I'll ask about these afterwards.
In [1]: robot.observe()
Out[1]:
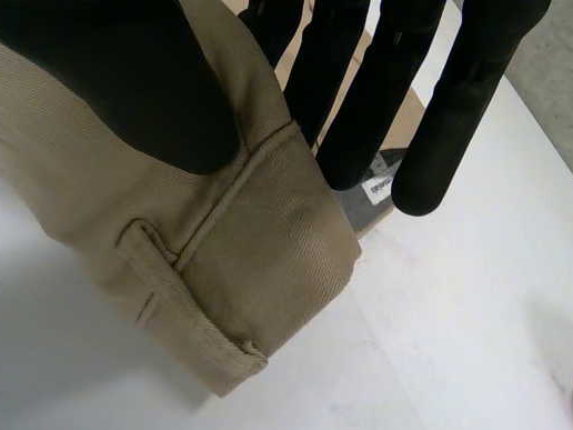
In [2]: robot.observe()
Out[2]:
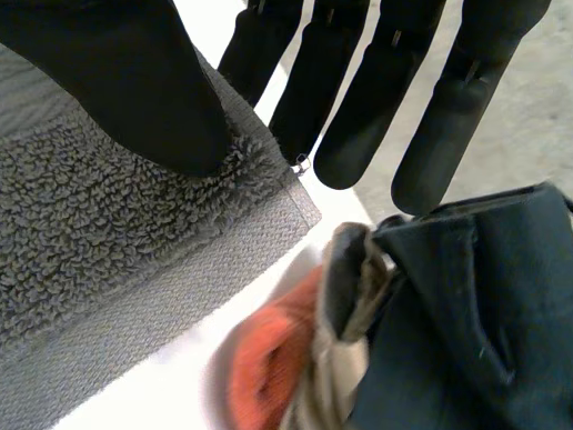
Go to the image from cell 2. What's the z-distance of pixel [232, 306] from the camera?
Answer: 28.1 centimeters
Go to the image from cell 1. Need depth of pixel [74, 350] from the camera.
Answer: 15.5 centimeters
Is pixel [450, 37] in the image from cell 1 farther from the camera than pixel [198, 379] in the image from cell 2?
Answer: Yes
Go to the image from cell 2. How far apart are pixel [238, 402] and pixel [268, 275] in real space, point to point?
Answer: 12.6 centimeters
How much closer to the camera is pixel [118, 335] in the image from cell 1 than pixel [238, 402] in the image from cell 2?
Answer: 4.7 centimeters
